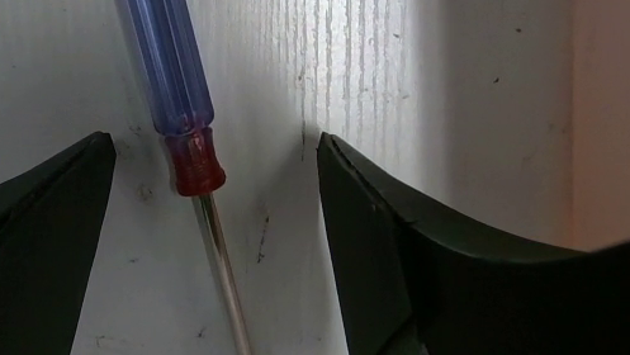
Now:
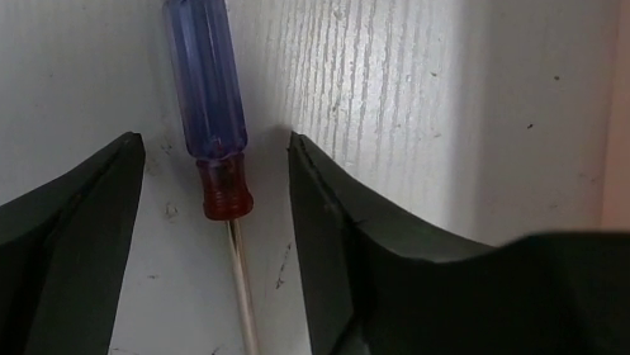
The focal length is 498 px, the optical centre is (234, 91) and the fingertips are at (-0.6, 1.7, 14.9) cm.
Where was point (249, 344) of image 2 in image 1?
[234, 320]
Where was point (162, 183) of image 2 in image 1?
[135, 166]
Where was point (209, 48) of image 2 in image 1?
[167, 24]
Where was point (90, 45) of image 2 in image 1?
[50, 31]
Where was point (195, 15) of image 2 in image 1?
out of view
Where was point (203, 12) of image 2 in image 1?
out of view
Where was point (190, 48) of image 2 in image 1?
[148, 25]
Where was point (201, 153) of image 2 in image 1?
[168, 129]
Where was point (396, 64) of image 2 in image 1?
[357, 28]
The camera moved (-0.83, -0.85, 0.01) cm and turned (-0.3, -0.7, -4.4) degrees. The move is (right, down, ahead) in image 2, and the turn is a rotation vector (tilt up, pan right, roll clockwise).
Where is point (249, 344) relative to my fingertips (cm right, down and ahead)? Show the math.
Match in image 1: (234, 320)
Lens distortion: small
With the camera's turn undone = (234, 320) rotated by (0.3, 0.7, 4.4) degrees = (223, 316)
Parallax in y = 316 - 344 = -28 px
Pixels from centre = 316 - 91 = 225 px
Depth = (focal length × move down - pixels from centre × move ahead) / parallax = (498 × (-0.85) - 225 × 0.01) / (-28) = (-423.3 - 2.25) / (-28) = -425.55 / (-28) = 15.2 cm
Right of the camera = (x - centre x) × depth / focal length = (249 - 234) × 15.2 / 498 = 0.5 cm
Down from the camera = (y - centre y) × depth / focal length = (344 - 91) × 15.2 / 498 = 7.7 cm
Offset = (right, down, depth) - fingertips = (0.5, 7.7, 15.2) - (-0.6, 1.7, 14.9) = (1.1, 6.0, 0.3) cm
Between the fingers? no
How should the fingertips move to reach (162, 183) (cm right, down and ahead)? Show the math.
Match in image 1: (135, 166)
Lens distortion: small
With the camera's turn undone = (135, 166) rotated by (0.3, 0.7, 4.4) degrees = (136, 156)
Parallax in y = 156 - 183 = -27 px
Pixels from centre = 156 - 91 = 65 px
Depth = (focal length × move down - pixels from centre × move ahead) / parallax = (498 × (-0.85) - 65 × 0.01) / (-27) = (-423.3 - 0.65) / (-27) = -423.95 / (-27) = 15.7 cm
Right of the camera = (x - centre x) × depth / focal length = (162 - 234) × 15.7 / 498 = -2.3 cm
Down from the camera = (y - centre y) × depth / focal length = (183 - 91) × 15.7 / 498 = 2.9 cm
Offset = (right, down, depth) - fingertips = (-2.3, 2.9, 15.7) - (-0.6, 1.7, 14.9) = (-1.7, 1.2, 0.8) cm
Between the fingers? maybe
